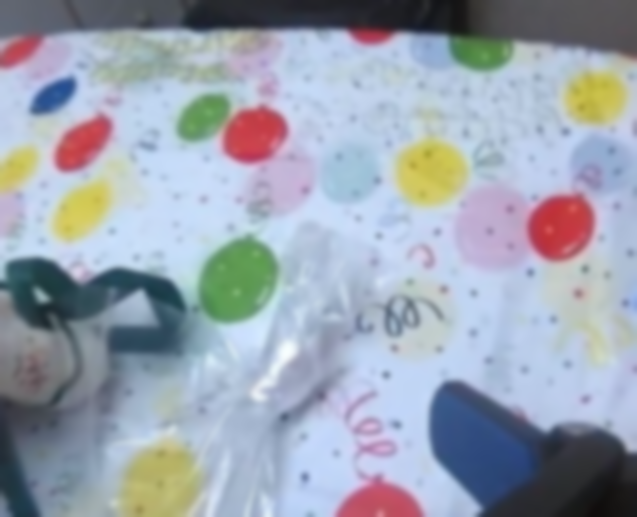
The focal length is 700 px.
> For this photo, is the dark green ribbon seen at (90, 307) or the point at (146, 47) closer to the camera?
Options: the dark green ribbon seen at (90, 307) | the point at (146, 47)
the dark green ribbon seen at (90, 307)
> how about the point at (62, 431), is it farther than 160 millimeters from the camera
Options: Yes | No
Yes
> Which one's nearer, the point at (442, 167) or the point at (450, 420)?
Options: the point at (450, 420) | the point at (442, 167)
the point at (450, 420)
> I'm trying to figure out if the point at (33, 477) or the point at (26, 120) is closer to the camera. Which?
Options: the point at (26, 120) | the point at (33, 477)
the point at (33, 477)
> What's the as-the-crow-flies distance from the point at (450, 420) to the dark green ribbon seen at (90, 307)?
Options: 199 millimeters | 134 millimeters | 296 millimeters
199 millimeters
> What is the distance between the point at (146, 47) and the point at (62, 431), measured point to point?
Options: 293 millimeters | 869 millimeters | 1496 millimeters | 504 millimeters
293 millimeters
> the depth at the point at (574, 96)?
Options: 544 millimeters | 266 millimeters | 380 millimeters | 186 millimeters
380 millimeters
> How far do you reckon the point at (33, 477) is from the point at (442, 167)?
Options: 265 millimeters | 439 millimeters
265 millimeters
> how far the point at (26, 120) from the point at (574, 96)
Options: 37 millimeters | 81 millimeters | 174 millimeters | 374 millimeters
374 millimeters
